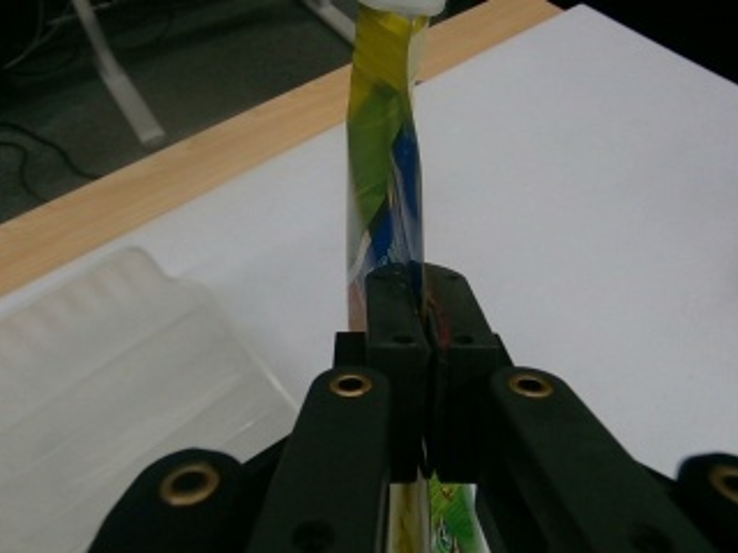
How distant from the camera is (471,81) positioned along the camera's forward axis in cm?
49.9

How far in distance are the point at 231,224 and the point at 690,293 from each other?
34.7 centimetres

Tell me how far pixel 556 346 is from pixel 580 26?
40.9 centimetres

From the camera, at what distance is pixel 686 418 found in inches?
12.39

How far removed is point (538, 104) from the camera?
481 mm

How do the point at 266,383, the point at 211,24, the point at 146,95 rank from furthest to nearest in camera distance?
the point at 211,24 → the point at 146,95 → the point at 266,383

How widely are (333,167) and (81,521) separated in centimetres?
30.7

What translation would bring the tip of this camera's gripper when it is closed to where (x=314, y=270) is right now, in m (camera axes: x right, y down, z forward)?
(-0.049, -0.011, 0.257)

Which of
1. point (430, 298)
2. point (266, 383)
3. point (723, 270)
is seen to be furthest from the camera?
point (723, 270)

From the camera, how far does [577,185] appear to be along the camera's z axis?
423mm

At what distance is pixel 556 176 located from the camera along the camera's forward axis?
1.405ft

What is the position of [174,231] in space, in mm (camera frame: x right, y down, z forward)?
(-153, -35, 388)

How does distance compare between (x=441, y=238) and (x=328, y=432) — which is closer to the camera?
(x=328, y=432)

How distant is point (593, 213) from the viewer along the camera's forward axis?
0.406m

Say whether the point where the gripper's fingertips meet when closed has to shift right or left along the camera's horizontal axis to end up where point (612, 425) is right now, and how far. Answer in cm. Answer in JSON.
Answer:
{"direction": "right", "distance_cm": 14.2}

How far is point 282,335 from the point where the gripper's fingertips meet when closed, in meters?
0.240

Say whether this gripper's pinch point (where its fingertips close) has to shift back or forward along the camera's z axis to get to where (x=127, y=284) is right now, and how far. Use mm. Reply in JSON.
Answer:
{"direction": "forward", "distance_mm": 169}

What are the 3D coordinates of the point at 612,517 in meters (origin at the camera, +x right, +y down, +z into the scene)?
(0.024, 0.024, 0.050)

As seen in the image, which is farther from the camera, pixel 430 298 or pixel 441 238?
pixel 441 238

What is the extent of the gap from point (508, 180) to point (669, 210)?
0.431 feet

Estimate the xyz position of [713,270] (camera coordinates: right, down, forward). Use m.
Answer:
(0.258, -0.004, 0.376)

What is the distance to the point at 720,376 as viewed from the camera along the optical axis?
1.082ft

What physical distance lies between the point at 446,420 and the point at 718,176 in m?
0.466

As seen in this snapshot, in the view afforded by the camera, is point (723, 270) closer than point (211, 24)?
Yes

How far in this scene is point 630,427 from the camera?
1.020ft

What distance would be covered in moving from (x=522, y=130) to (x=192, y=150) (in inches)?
12.09

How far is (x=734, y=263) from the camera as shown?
0.380 m
